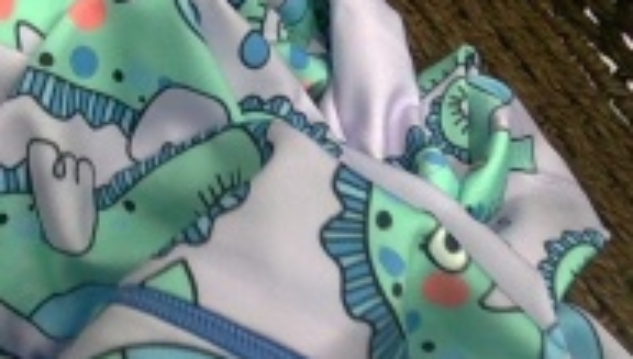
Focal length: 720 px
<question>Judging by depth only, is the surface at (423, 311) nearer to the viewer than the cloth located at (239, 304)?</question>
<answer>no</answer>
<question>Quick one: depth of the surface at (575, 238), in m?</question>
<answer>0.165 metres</answer>
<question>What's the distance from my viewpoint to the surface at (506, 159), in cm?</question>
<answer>17.0 centimetres</answer>
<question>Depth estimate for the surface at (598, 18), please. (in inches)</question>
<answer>8.7 inches</answer>
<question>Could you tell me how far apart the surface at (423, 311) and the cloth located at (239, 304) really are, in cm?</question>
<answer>3.8 centimetres</answer>
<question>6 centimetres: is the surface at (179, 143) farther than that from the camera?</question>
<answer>yes</answer>
